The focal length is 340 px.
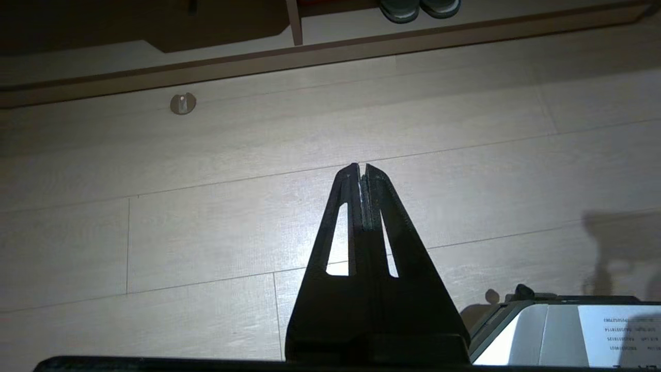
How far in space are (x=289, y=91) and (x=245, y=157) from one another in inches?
7.20

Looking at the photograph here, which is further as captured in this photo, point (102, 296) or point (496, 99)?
point (496, 99)

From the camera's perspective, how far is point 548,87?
0.753 metres

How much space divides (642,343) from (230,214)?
65.0cm

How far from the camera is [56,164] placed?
0.721 metres

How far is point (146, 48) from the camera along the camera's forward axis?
0.712m

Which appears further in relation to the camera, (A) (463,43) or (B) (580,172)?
(A) (463,43)

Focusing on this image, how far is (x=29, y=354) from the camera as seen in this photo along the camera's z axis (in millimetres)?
615

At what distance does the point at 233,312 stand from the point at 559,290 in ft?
2.040

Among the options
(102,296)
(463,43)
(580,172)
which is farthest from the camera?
(463,43)

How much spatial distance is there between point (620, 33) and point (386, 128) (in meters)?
0.615

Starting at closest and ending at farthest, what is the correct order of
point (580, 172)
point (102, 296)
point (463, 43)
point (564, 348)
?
1. point (564, 348)
2. point (102, 296)
3. point (580, 172)
4. point (463, 43)

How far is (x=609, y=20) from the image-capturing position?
2.533 ft

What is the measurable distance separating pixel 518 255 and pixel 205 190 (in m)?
0.644

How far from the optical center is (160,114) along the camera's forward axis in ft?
2.459

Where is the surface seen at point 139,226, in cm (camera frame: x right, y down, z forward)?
(-39.2, 7.6, 68.0)

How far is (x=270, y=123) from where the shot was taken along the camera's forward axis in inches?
29.10

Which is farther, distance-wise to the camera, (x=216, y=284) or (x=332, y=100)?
(x=332, y=100)

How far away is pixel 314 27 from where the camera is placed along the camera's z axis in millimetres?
719

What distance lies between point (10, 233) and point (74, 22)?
469 millimetres

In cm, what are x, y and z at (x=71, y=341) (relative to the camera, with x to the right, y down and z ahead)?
(-48.7, 28.6, 62.0)

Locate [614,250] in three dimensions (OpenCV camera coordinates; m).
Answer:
(0.556, 0.123, 0.652)

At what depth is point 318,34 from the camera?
715mm
